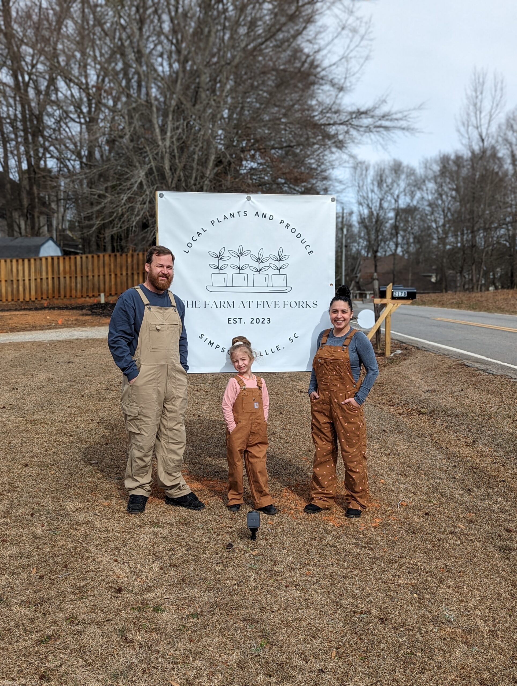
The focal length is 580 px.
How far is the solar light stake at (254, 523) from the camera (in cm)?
386.9
